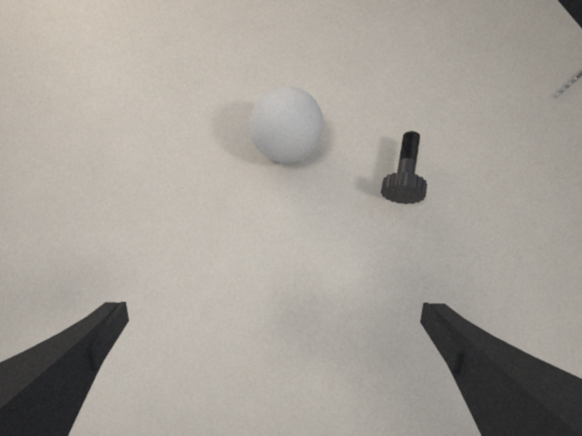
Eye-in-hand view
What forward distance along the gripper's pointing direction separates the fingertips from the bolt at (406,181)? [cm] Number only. 19.8
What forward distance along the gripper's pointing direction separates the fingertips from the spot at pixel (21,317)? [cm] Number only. 13.8
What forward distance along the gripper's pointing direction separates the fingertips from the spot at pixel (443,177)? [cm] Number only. 24.4
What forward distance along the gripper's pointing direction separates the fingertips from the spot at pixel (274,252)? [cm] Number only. 18.6
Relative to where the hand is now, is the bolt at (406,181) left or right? right
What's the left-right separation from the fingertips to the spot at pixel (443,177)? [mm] right 169
